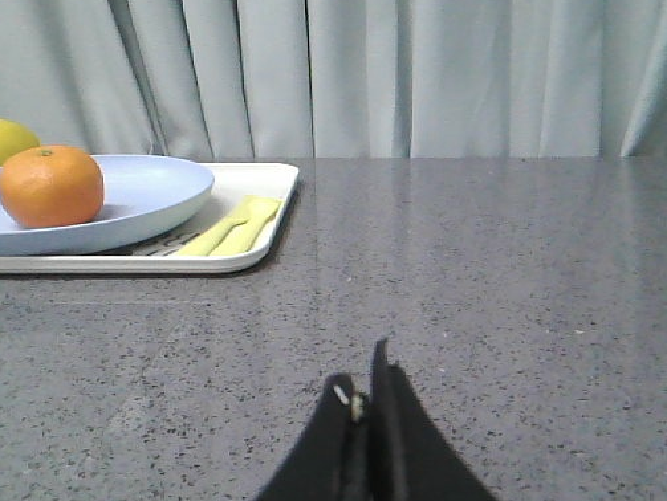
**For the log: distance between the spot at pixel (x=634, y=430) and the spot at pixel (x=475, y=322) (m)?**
0.11 m

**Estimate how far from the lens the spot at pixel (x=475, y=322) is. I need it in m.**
0.37 m

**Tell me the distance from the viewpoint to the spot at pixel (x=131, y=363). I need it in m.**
0.34 m

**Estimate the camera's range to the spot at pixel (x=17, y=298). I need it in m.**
0.42 m

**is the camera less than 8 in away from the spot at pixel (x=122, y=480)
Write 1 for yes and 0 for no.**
0

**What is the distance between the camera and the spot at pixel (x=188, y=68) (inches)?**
30 in

